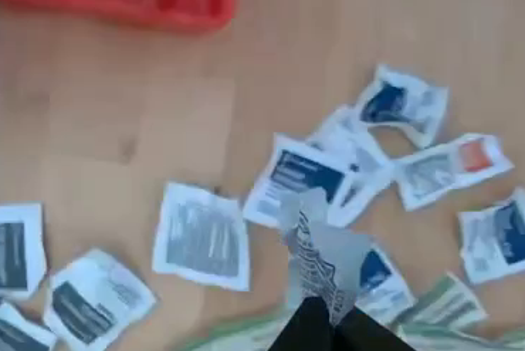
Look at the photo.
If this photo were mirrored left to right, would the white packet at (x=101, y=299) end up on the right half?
yes
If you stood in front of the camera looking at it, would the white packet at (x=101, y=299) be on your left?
no
